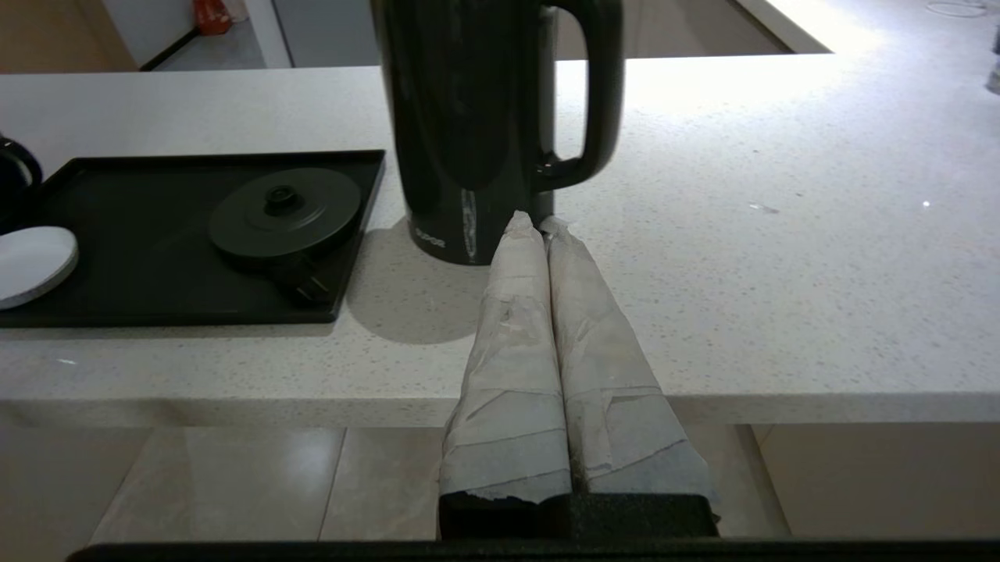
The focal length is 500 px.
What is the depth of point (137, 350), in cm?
37.7
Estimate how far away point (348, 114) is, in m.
0.619
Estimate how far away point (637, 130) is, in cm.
58.5
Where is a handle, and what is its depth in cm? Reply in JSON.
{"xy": [605, 55], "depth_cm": 29.5}
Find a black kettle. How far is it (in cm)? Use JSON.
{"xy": [466, 49], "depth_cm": 31.0}
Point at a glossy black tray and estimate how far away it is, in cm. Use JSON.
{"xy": [151, 279], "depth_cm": 42.8}
